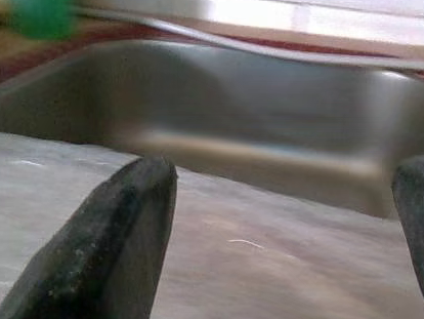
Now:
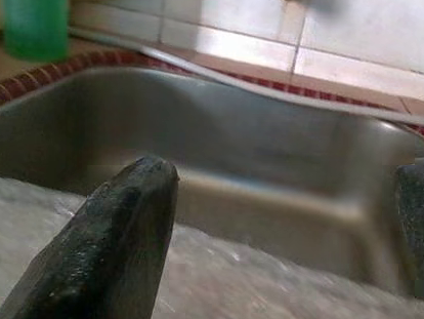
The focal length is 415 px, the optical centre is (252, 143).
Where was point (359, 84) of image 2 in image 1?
[368, 37]
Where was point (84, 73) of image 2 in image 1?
[89, 48]
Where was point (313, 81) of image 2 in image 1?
[321, 37]
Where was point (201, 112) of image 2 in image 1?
[208, 78]
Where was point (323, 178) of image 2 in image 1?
[336, 135]
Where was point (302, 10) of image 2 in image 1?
out of view
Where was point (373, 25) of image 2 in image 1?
out of view
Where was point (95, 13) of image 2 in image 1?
out of view
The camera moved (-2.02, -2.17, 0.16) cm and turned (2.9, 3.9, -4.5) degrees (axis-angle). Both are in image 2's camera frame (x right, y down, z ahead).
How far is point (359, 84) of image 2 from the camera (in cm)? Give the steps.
In image 1: (368, 37)
Lens distortion: small
Corrected for the turn = (368, 37) rotated by (-2.9, -3.9, 4.5) degrees = (344, 69)
Parallax in x = 344 - 359 = -15 px
Pixels from centre = 344 - 252 = 92 px
Depth = (focal length * move right - pixels from centre * move ahead) / parallax = (415 * (-2.02) - 92 * 0.16) / (-15) = (-838.3 - 14.72) / (-15) = -853.02 / (-15) = 56.9 cm
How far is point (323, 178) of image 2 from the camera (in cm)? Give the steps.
In image 1: (336, 135)
Lens distortion: small
Corrected for the turn = (336, 135) rotated by (-2.9, -3.9, 4.5) degrees = (307, 161)
Parallax in y = 161 - 178 = -17 px
Pixels from centre = 161 - 143 = 18 px
Depth = (focal length * move down - pixels from centre * move ahead) / parallax = (415 * (-2.17) - 18 * 0.16) / (-17) = (-900.55 - 2.88) / (-17) = -903.43 / (-17) = 53.1 cm
